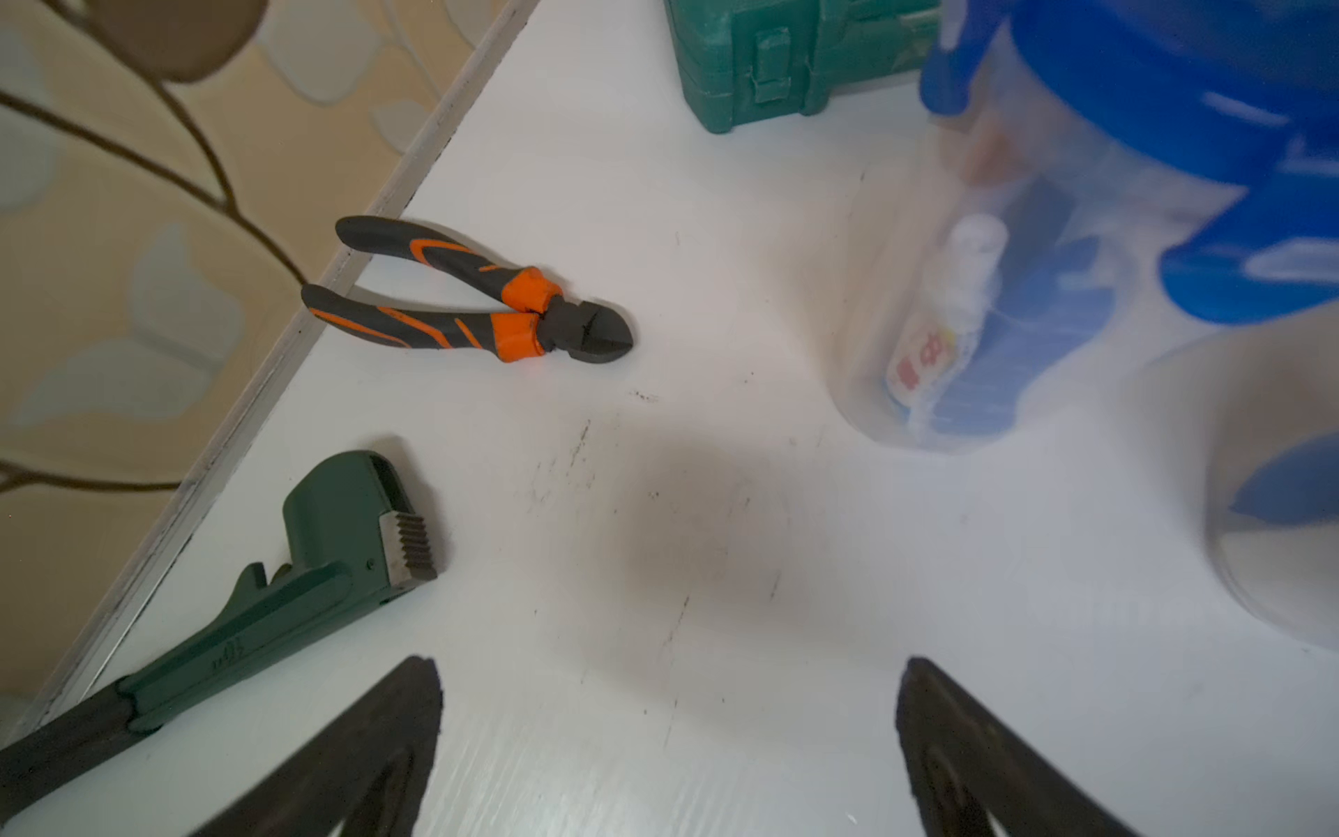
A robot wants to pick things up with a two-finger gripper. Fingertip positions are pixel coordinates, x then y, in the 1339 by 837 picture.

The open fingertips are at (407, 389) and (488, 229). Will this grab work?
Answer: Yes

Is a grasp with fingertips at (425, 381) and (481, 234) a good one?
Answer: Yes

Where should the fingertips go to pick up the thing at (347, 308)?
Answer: [[451, 380], [501, 246]]

